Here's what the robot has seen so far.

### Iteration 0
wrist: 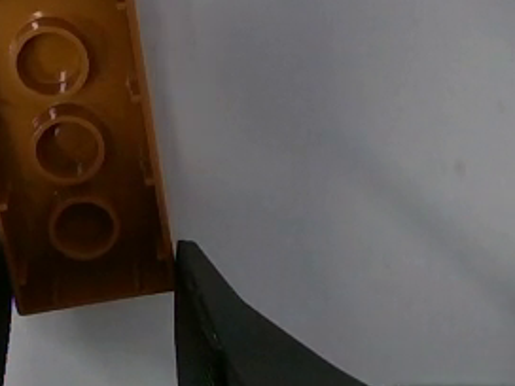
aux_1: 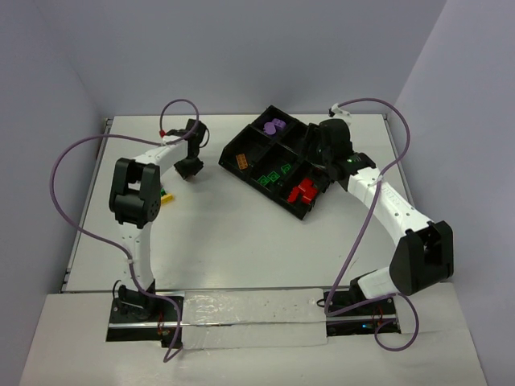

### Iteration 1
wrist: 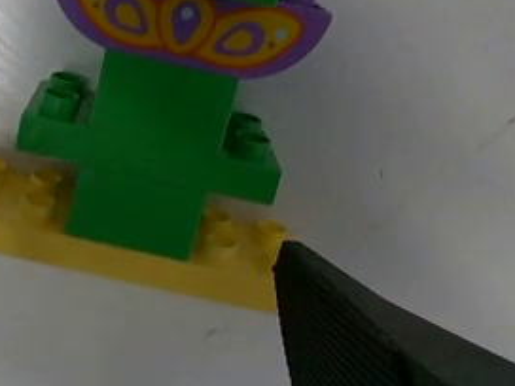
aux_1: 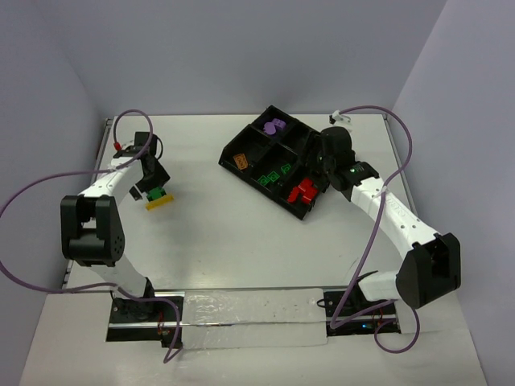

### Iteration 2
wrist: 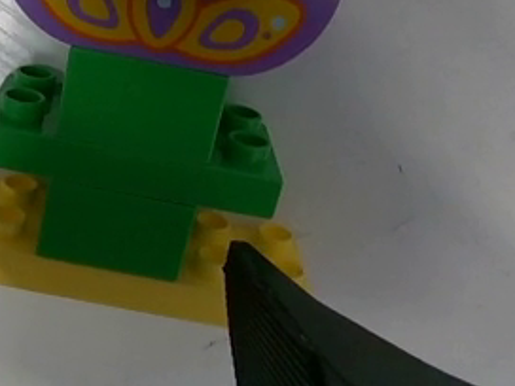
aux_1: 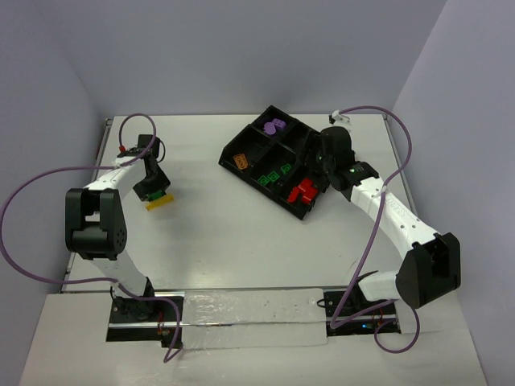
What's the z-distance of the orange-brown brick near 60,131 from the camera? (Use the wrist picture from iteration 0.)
Around 13.0 cm.
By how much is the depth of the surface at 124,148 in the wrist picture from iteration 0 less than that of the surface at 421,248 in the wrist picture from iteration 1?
9.5 cm.
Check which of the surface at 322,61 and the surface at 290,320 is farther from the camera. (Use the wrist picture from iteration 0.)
The surface at 290,320.
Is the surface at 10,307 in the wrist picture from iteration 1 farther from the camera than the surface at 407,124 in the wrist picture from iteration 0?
Yes.
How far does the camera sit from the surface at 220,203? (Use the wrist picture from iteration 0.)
Around 15.3 cm.
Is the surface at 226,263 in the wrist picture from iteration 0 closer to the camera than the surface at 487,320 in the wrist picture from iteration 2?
Yes.
